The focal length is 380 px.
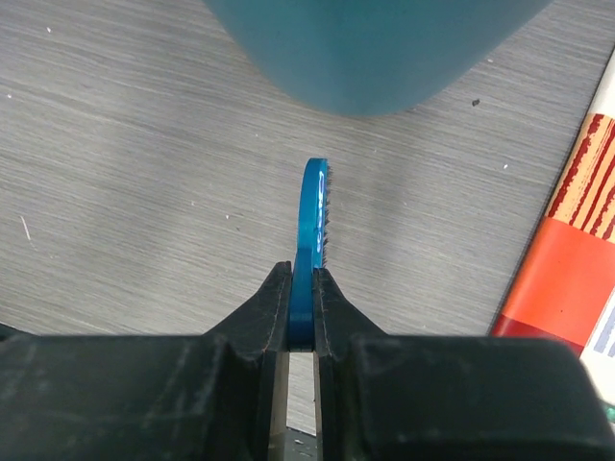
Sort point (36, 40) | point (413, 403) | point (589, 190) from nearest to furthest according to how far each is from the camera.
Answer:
point (413, 403), point (589, 190), point (36, 40)

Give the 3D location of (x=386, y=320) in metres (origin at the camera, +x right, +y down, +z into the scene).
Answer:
(0.070, 0.081, 0.340)

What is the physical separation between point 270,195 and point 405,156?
124mm

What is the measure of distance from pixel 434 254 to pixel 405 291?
0.042 meters

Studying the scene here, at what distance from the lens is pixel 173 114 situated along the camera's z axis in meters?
0.341

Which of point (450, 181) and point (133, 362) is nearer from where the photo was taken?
point (133, 362)

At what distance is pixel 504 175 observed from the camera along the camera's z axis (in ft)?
1.060

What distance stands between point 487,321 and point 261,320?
0.302m

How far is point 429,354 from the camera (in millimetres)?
33

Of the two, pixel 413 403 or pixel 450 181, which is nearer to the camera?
pixel 413 403

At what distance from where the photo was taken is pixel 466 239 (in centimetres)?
32.9

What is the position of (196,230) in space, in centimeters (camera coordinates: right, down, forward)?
(-10.4, 0.1, 34.7)

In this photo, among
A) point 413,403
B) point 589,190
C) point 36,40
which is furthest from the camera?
point 36,40

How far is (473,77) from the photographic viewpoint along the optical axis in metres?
0.320

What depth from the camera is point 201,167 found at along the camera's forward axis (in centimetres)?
34.2

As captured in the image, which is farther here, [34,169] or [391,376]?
[34,169]

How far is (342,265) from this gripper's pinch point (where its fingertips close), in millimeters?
193

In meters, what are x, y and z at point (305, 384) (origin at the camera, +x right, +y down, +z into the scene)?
(-0.004, 0.144, 0.350)

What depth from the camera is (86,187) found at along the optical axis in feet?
1.154

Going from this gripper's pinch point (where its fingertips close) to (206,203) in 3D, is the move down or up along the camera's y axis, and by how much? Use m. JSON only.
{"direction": "up", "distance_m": 0.043}

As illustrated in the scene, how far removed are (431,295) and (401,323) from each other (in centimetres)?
3.7

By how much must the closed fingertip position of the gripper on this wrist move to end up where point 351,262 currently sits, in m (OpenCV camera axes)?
(0.041, 0.011, 0.189)

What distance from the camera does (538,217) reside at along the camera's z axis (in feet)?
1.061

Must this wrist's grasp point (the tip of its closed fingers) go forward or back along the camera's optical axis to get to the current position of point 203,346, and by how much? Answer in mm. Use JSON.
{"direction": "back", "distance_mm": 111}

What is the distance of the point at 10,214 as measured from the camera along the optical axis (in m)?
0.360

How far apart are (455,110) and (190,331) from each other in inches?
12.26

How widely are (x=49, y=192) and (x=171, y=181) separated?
0.122 metres
